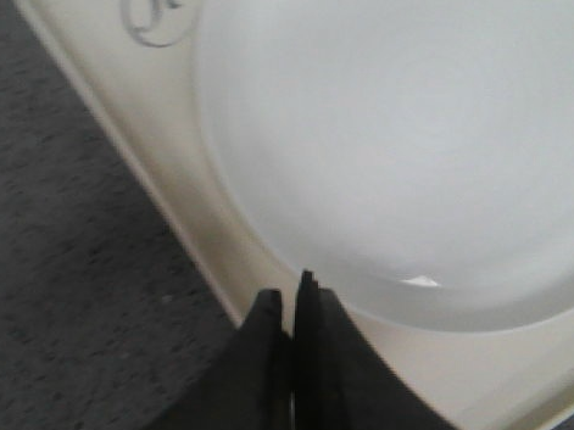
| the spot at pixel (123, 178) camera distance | 23.5 centimeters |
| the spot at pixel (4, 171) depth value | 23.4 centimeters |
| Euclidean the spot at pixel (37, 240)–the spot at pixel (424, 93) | 16.1 centimeters |
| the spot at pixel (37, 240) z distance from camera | 23.2 centimeters |
